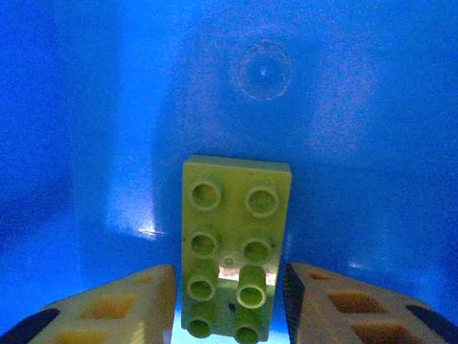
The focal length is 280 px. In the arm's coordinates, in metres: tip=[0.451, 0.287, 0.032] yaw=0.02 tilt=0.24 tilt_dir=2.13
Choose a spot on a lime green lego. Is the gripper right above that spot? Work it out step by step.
Lime green lego: pixel (232, 244)
Spot straight below the gripper: (230, 279)
Offset right in the image: about 0.001 m
Offset up in the image: about 0.015 m
Image right, in the arm's axes = (cos(yaw), sin(yaw)) = (cos(0.02), sin(0.02)) = (1.000, 0.020)
Image up, in the arm's axes = (-sin(yaw), cos(yaw)) = (-0.020, 1.000)
Move = offset right * image right + offset up * image up = 0.001 * (1.000, 0.020) + 0.015 * (-0.020, 1.000) = (0.001, 0.015) m
Target = tip + move = (0.451, 0.287) + (0.001, 0.015) = (0.452, 0.302) m
Distance to move = sqrt(0.001^2 + 0.015^2) = 0.015 m
Lined up (within 0.02 m)? 0.015 < 0.02, so yes
